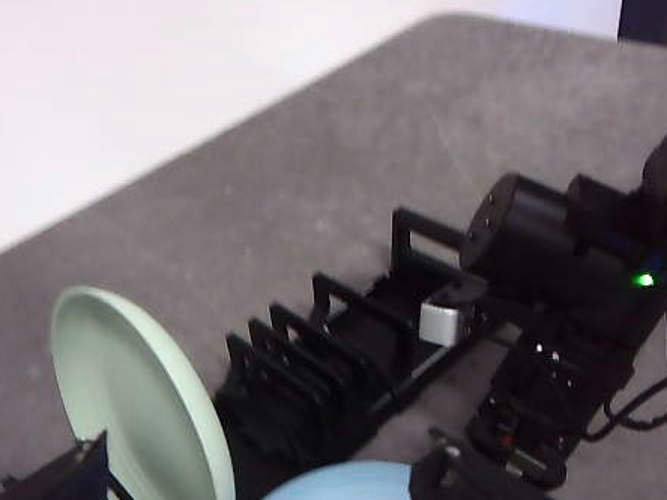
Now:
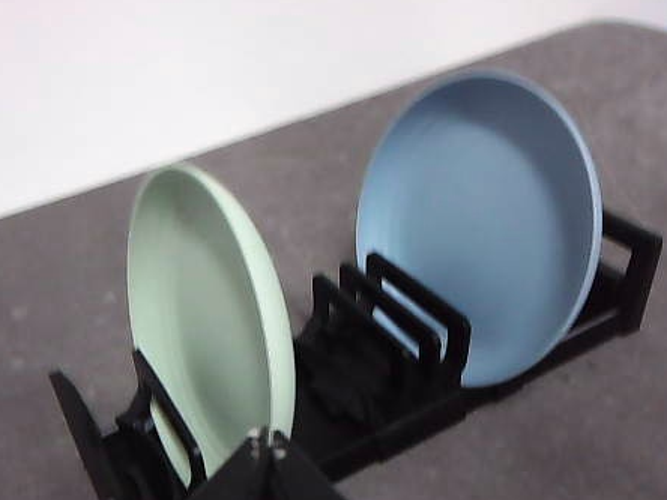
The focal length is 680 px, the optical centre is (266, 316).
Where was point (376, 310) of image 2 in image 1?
[287, 358]
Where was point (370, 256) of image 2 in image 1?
[272, 308]
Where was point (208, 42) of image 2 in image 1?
[80, 100]
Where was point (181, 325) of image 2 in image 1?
[114, 405]
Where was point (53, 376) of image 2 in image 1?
[4, 482]
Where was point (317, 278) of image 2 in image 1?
[231, 339]
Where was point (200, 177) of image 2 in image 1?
[111, 300]
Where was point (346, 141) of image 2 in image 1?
[229, 173]
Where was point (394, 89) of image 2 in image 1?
[264, 110]
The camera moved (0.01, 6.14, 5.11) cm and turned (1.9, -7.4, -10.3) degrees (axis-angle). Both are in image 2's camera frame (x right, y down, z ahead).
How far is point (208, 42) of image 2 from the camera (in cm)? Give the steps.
In image 1: (80, 100)
Lens distortion: small
With the camera's turn undone = (80, 100) rotated by (-1.9, 7.4, 10.3) degrees = (210, 108)
Disparity in y = 108 - 42 = 66 px
Pixels from centre = 108 - 316 = -208 px
Depth = (focal length * move down - pixels from centre * move ahead) / disparity = (680 * 6.14 - (-208) * 5.11) / 66 = (4175.2 - (-1062.88)) / 66 = 5238.08 / 66 = 79.4 cm
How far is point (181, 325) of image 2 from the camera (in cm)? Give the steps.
In image 1: (114, 405)
Lens distortion: small
With the camera's turn undone = (114, 405) rotated by (-1.9, 7.4, 10.3) degrees = (188, 405)
Disparity in y = 405 - 325 = 80 px
Pixels from centre = 405 - 316 = 89 px
Depth = (focal length * move down - pixels from centre * move ahead) / disparity = (680 * 6.14 - 89 * 5.11) / 80 = (4175.2 - 454.79) / 80 = 3720.41 / 80 = 46.5 cm
